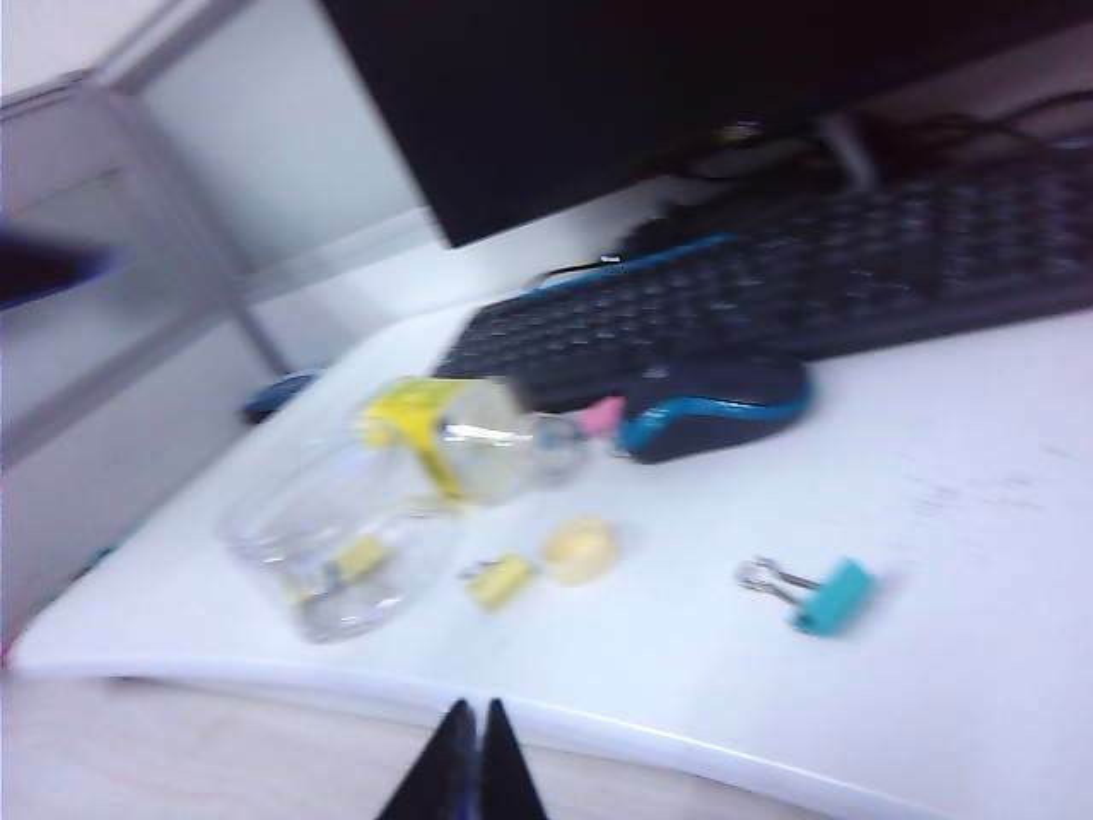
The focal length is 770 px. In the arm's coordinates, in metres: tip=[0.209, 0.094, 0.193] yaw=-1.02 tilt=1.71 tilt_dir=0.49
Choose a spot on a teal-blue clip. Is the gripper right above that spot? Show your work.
Teal-blue clip: at (832, 602)
Where the gripper would land: below the image
Error right in the image: about 0.052 m
Error up in the image: about 0.130 m
Image right, in the arm's axes = (cos(yaw), sin(yaw)) = (cos(-1.02), sin(-1.02)) = (0.523, -0.852)
Image up, in the arm's axes = (-sin(yaw), cos(yaw)) = (0.852, 0.523)
Move = error right * image right + error up * image up = 0.052 * (0.523, -0.852) + 0.130 * (0.852, 0.523) = (0.138, 0.024) m
Target = tip + move = (0.209, 0.094) + (0.138, 0.024) = (0.347, 0.118) m
Distance to move = sqrt(0.138^2 + 0.024^2) = 0.140 m
Lined up (within 0.02 m)? 0.140 >= 0.02, so no
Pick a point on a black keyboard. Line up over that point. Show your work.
Black keyboard: at (965, 248)
Where the gripper would land: below the image
Error right in the image: about 0.177 m
Error up in the image: about 0.297 m
Image right, in the arm's axes = (cos(yaw), sin(yaw)) = (cos(-1.02), sin(-1.02)) = (0.523, -0.852)
Image up, in the arm's axes = (-sin(yaw), cos(yaw)) = (0.852, 0.523)
Move = error right * image right + error up * image up = 0.177 * (0.523, -0.852) + 0.297 * (0.852, 0.523) = (0.346, 0.005) m
Target = tip + move = (0.209, 0.094) + (0.346, 0.005) = (0.555, 0.099) m
Distance to move = sqrt(0.346^2 + 0.005^2) = 0.346 m
Already lined up (within 0.02 m)? 0.346 >= 0.02, so no
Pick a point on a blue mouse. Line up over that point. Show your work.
Blue mouse: at (692, 405)
Where the gripper would land: below the image
Error right in the image: about 0.034 m
Error up in the image: about 0.254 m
Image right, in the arm's axes = (cos(yaw), sin(yaw)) = (cos(-1.02), sin(-1.02)) = (0.523, -0.852)
Image up, in the arm's axes = (-sin(yaw), cos(yaw)) = (0.852, 0.523)
Move = error right * image right + error up * image up = 0.034 * (0.523, -0.852) + 0.254 * (0.852, 0.523) = (0.234, 0.104) m
Target = tip + move = (0.209, 0.094) + (0.234, 0.104) = (0.443, 0.198) m
Distance to move = sqrt(0.234^2 + 0.104^2) = 0.256 m
Already lined up (within 0.02 m)? 0.256 >= 0.02, so no
